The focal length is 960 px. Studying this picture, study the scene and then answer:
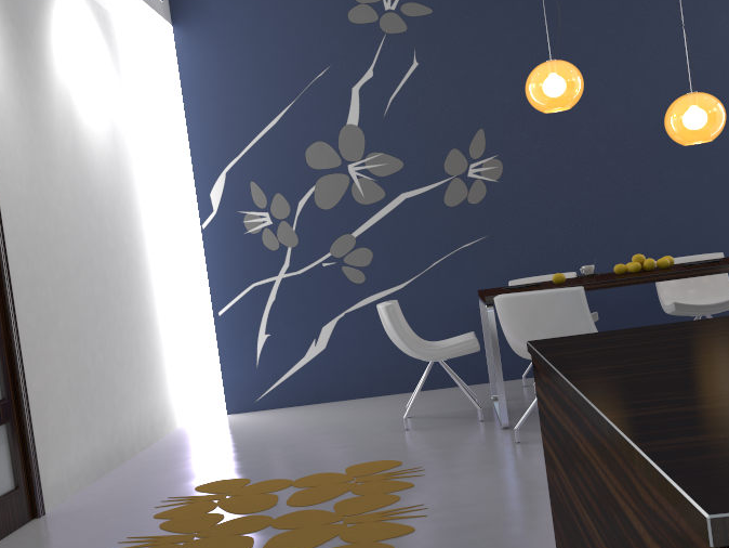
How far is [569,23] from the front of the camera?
7567 mm

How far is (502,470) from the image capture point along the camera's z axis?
4.55 m

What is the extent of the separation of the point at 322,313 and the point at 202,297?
1.11 m

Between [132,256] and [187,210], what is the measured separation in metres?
1.29

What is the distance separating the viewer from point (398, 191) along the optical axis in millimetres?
7690

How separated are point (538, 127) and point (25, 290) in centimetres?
424

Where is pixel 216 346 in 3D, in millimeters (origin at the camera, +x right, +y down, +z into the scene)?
(-1259, 614, 8130)

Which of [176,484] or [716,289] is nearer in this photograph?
[176,484]

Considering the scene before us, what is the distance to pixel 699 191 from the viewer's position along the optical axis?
751cm

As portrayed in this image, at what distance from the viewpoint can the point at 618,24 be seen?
7538 millimetres

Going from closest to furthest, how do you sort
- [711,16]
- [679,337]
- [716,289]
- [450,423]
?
[679,337] → [450,423] → [716,289] → [711,16]

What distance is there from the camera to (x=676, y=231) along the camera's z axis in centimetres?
752

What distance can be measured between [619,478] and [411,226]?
22.1ft

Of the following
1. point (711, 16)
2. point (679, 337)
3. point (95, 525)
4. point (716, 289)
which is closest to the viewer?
point (679, 337)

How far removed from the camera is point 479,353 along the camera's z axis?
302 inches

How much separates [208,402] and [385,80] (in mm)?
3065

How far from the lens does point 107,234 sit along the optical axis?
6.47 m

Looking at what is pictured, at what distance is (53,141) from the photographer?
575cm

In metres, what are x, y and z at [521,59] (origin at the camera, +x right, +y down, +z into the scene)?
(1.23, -1.68, 7.60)

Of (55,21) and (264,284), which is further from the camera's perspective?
(264,284)

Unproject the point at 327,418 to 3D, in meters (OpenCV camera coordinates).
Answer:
(-0.27, 1.05, 6.92)

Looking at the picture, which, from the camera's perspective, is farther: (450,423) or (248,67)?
(248,67)

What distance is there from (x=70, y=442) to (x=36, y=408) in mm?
457
